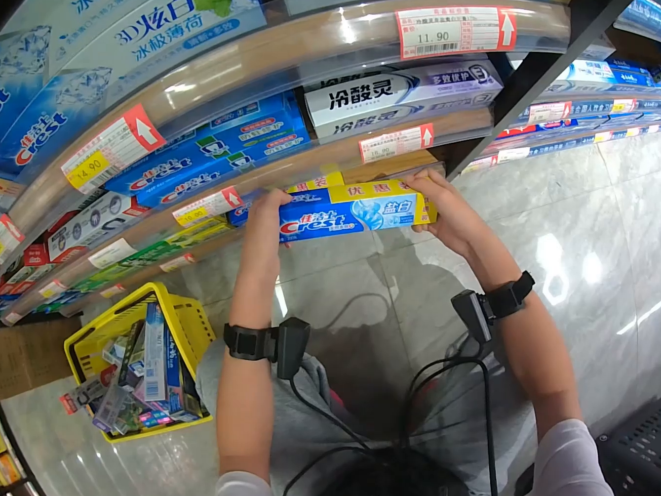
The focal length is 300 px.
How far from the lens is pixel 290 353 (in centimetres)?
32.5

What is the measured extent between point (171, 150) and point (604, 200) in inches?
40.84

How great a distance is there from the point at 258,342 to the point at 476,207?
0.587 meters

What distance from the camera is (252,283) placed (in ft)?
1.042

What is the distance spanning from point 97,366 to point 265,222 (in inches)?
27.61

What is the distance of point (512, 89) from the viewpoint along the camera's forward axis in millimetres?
275

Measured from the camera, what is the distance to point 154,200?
1.060ft

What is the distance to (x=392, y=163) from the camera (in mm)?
570

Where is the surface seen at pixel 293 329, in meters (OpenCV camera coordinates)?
(-0.041, 0.088, 0.323)

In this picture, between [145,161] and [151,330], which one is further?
[151,330]

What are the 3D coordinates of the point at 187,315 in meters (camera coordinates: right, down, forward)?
(-0.311, 0.143, 0.594)

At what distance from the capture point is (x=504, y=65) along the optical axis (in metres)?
0.274

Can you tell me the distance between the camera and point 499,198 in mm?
659

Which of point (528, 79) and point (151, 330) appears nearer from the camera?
point (528, 79)

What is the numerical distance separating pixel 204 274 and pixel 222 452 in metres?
0.492

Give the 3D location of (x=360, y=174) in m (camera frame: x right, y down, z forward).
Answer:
(0.058, -0.144, 0.577)

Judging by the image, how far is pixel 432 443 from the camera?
370mm

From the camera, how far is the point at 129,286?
0.643 metres

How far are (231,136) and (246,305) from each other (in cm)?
17.5

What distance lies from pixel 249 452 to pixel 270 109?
0.353 m
